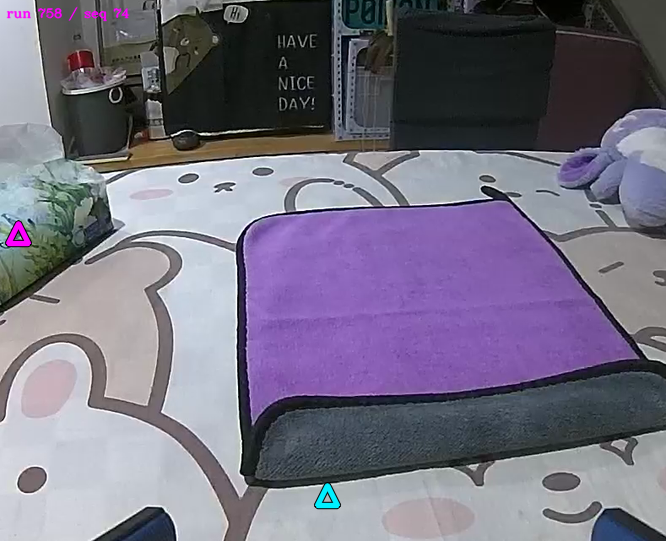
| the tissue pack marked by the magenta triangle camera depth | 50 cm. |
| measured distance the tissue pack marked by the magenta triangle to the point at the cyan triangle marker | 36 cm. |
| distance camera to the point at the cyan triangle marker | 34 cm. |
